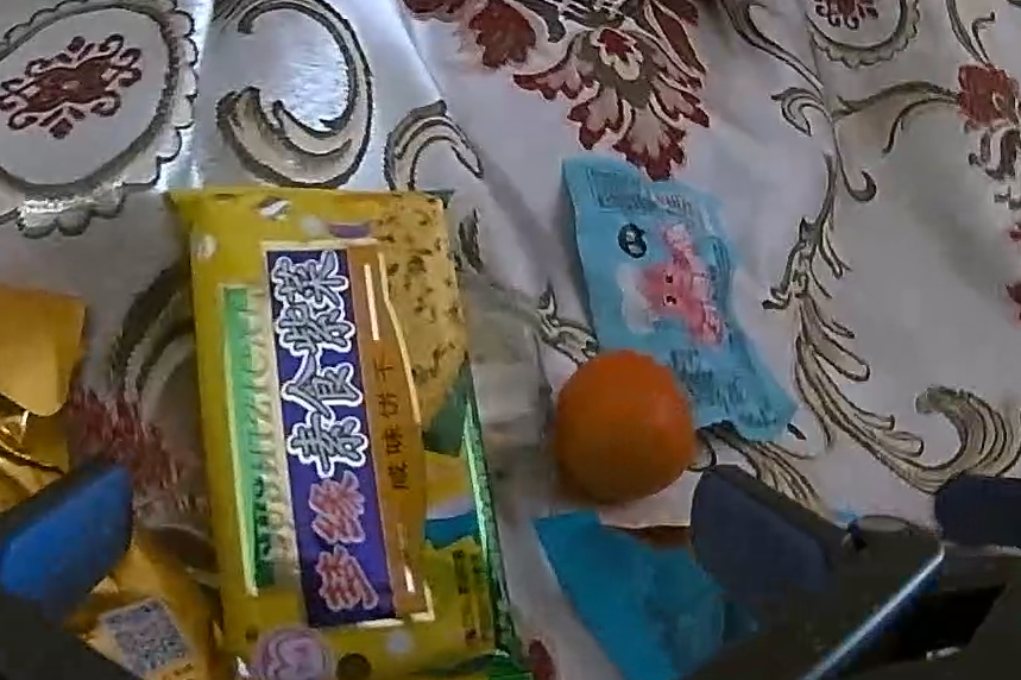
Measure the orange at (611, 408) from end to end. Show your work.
True span ~ 3.5 cm
Edges: (592, 358), (646, 497)
Span in pixels = sqrt((646 - 592)**2 + (497 - 358)**2) = 149 px
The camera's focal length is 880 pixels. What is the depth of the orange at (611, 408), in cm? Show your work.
Distance from the camera = focal length * true span / span in pixels = 880 * 3.5 / 149 = 20.7 cm
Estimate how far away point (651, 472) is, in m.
0.19
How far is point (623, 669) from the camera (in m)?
0.16
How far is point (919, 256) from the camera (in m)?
0.30
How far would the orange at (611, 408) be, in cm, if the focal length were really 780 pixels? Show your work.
Distance from the camera = focal length * true span / span in pixels = 780 * 3.5 / 149 = 18.3 cm
